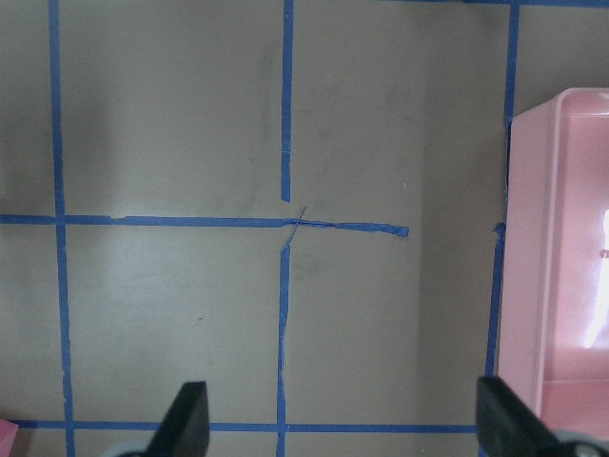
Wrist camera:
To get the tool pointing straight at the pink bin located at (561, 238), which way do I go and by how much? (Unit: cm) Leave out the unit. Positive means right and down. +26.6, -1.5
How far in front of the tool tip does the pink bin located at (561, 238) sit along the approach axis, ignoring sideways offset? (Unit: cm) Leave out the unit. 33.0
